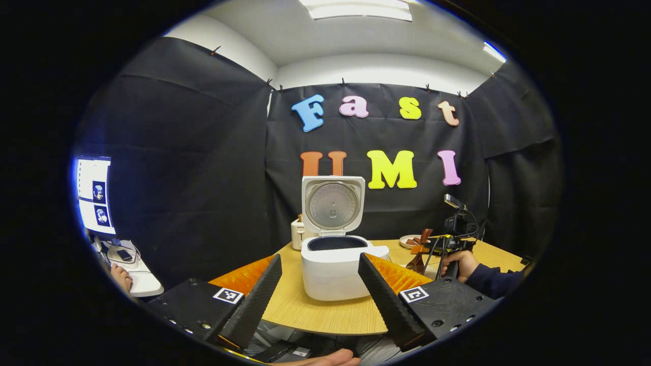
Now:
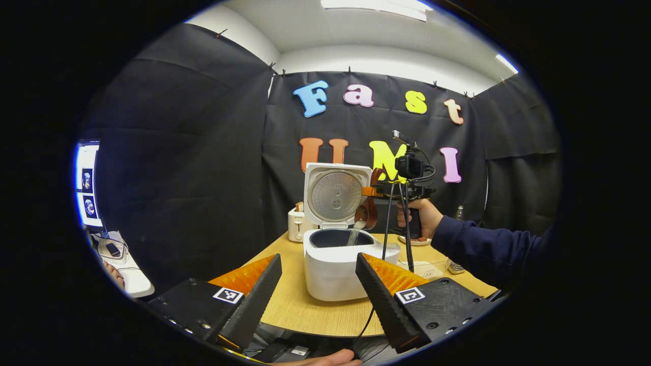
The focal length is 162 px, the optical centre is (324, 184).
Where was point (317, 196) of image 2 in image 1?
[314, 206]
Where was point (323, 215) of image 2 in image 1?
[321, 224]
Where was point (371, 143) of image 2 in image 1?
[369, 153]
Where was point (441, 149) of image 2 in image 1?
[439, 153]
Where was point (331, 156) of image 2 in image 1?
[331, 168]
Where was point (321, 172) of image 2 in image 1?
[316, 184]
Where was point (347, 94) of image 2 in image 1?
[342, 106]
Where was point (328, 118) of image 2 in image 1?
[326, 131]
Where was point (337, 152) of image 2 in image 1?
[337, 164]
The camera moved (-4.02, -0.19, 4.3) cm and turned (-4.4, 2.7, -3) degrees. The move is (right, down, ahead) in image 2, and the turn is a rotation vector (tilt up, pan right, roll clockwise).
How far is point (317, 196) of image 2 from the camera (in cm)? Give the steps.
Match in image 1: (314, 206)
Lens distortion: small
Without the rotation = (314, 206) rotated by (4.4, -2.7, 3) degrees = (306, 193)
Disparity in x = 306 − 317 = -11 px
Pixels from centre = 306 − 324 = -18 px
Depth = (focal length × move right − pixels from centre × move ahead) / disparity = (162 × (-4.02) − (-18) × 4.3) / (-11) = (-651.24 − (-77.4)) / (-11) = -573.84 / (-11) = 52.2 cm
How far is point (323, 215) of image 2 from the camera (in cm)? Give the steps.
Match in image 1: (321, 224)
Lens distortion: small
Without the rotation = (321, 224) rotated by (4.4, -2.7, 3) degrees = (312, 211)
Disparity in x = 312 − 323 = -11 px
Pixels from centre = 312 − 324 = -12 px
Depth = (focal length × move right − pixels from centre × move ahead) / disparity = (162 × (-4.02) − (-12) × 4.3) / (-11) = (-651.24 − (-51.6)) / (-11) = -599.64 / (-11) = 54.5 cm
